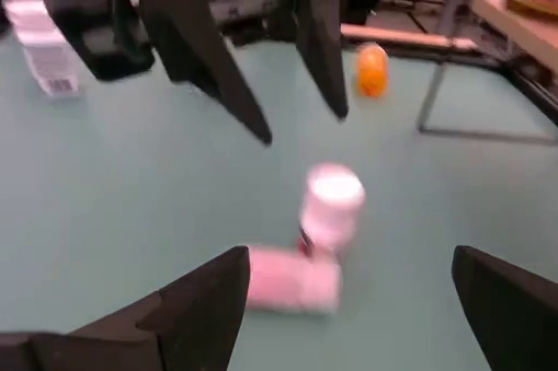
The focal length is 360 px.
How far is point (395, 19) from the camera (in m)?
3.33
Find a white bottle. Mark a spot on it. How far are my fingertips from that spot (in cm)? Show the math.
Where the fingertips would meet: at (350, 259), depth ≈ 10.9 cm
White bottle: at (296, 280), depth ≈ 21.1 cm
Ahead = object depth − fingertip depth = 21.1 − 10.9 = 10.2 cm
Right of the fingertips ≈ -2.2 cm
Down from the fingertips ≈ 3.0 cm
Distance = √(ahead² + right² + down²) = √(10.2² + (-2.2)² + 3.0²) = 10.9 cm
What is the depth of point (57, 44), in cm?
33.5
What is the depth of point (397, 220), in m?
0.30
